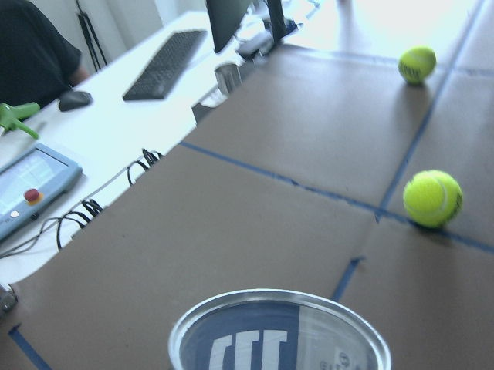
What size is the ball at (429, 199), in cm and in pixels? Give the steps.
Real size ≈ 7.0 cm
Opposite edges: (411, 218), (452, 177)
Apparent size = sqrt((452 - 411)^2 + (218 - 177)^2) = 58 px
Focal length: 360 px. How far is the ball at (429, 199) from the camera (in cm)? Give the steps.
Depth = focal length * real size / apparent size = 360 * 7.0 / 58 = 43.4 cm
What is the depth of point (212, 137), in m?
0.708
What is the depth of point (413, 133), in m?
0.615
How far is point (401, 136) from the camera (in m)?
0.615
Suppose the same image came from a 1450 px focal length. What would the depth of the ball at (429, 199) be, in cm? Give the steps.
Depth = focal length * real size / apparent size = 1450 * 7.0 / 58 = 175.0 cm
